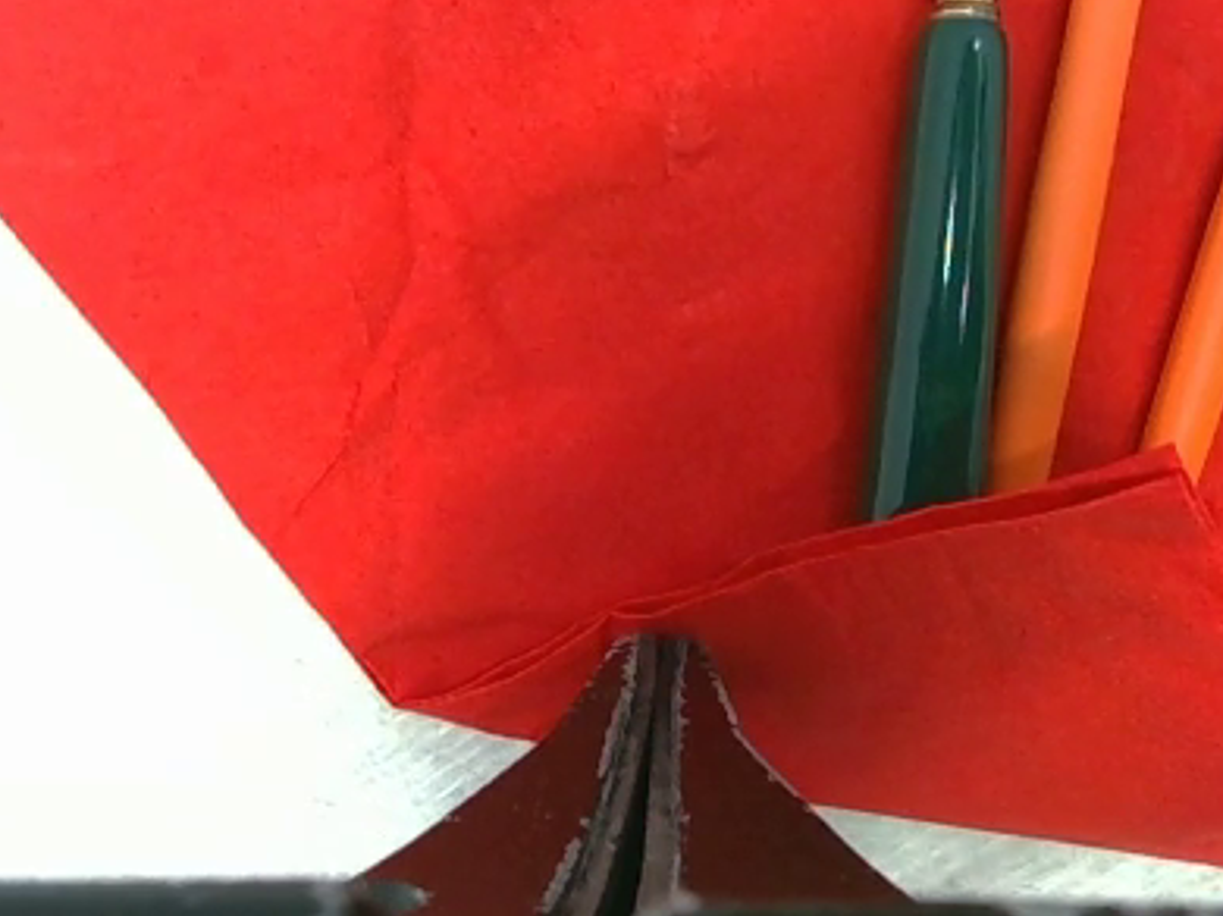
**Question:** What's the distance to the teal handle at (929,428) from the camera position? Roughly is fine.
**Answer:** 14 cm from the camera.

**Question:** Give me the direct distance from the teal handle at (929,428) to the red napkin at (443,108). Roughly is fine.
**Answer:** Looks like 6 cm.

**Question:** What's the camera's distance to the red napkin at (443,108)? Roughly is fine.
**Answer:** Maybe 13 cm.

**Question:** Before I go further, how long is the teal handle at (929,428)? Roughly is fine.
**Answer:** It comes to about 5 cm.

